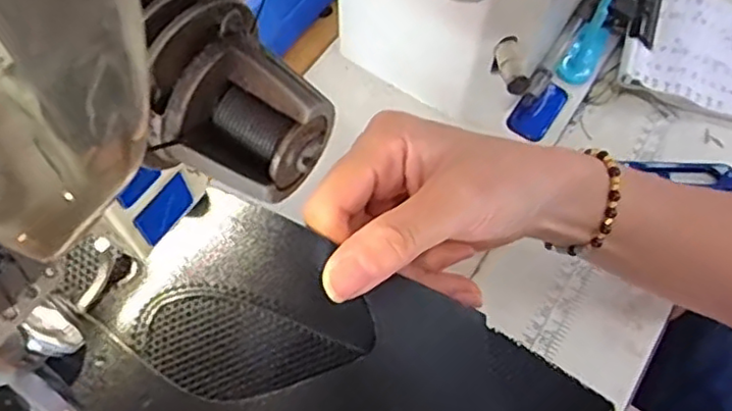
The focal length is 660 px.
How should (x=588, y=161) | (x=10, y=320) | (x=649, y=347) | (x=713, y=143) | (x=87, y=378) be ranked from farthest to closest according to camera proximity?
(x=713, y=143) > (x=649, y=347) > (x=588, y=161) > (x=87, y=378) > (x=10, y=320)

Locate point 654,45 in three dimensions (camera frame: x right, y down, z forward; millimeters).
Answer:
(218, -121, 491)

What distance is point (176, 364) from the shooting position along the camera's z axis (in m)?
0.213

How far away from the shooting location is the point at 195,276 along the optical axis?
0.221m

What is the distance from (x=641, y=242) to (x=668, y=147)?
180 millimetres

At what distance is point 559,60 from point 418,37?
0.131 metres

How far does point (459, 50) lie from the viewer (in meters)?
0.408

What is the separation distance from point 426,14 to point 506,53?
0.175ft

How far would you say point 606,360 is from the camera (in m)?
0.389

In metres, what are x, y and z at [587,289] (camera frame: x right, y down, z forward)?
(0.140, 0.053, 0.412)

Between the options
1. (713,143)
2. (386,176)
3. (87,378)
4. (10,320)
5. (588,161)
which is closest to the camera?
(10,320)

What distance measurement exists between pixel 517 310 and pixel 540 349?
3.6cm

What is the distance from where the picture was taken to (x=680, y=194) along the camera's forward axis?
1.061 feet

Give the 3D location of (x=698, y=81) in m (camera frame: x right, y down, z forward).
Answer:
(0.244, -0.091, 0.475)

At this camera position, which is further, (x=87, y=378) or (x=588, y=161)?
(x=588, y=161)

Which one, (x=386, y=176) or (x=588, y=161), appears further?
(x=588, y=161)

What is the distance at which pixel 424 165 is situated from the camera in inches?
9.47

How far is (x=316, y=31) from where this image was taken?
51.5 cm

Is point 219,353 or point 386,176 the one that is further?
point 386,176

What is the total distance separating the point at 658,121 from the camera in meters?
0.472

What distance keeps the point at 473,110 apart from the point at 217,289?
11.28 inches

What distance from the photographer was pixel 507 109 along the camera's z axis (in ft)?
1.564

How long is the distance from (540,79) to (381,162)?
0.288 metres
